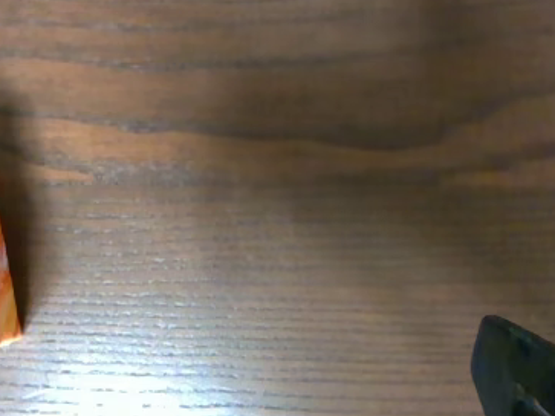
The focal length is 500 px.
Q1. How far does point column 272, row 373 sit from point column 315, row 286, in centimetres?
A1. 3.7cm.

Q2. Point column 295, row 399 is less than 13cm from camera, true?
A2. No.

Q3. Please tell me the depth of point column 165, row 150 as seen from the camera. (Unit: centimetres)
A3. 19.6cm.

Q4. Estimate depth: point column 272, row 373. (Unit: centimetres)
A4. 19.5cm.

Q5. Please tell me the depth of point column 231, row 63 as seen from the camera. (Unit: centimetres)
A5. 20.0cm.

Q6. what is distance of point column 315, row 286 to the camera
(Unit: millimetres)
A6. 198mm.

